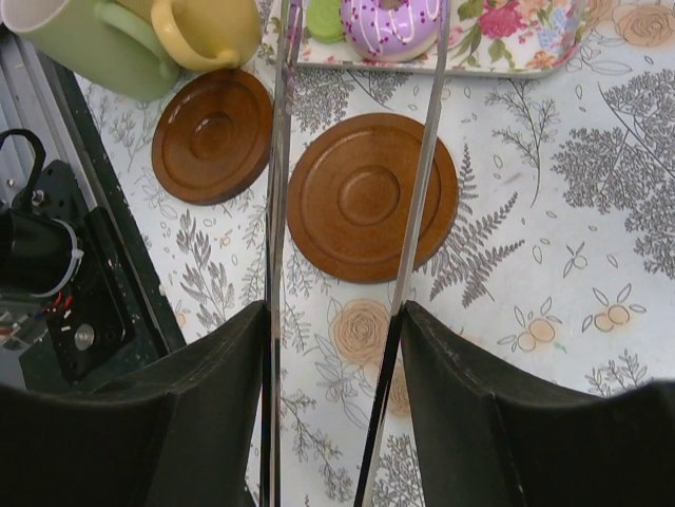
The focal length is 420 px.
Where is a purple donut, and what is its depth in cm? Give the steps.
Location: (397, 34)
Opposite edges: (344, 30), (437, 30)
Apparent size = 437 − 344 = 93 px
True size ≈ 5.8 cm
Distance = focal length × true size / apparent size = 420 × 5.8 / 93 = 26.2 cm
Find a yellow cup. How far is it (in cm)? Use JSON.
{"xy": [207, 34], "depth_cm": 28.3}
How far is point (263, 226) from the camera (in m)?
0.292
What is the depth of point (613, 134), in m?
0.225
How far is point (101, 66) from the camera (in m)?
0.301
